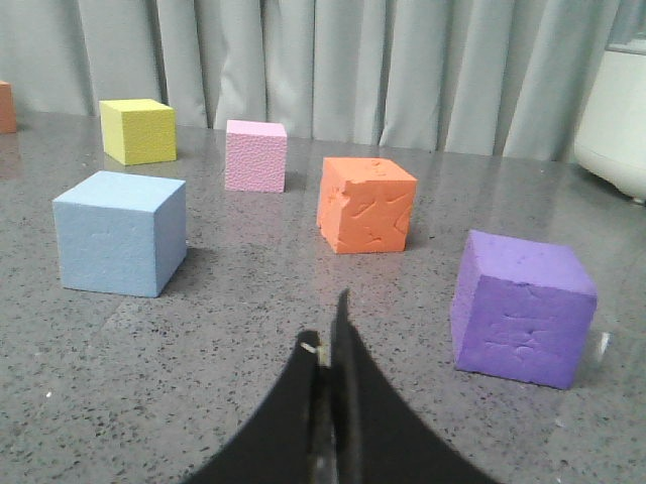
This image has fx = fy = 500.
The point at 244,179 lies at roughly 19.9 in from the camera.
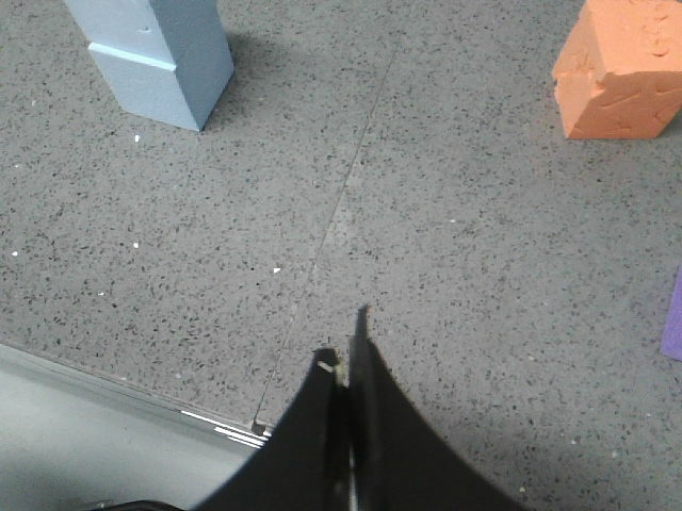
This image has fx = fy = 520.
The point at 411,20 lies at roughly 16.0 in from the camera.
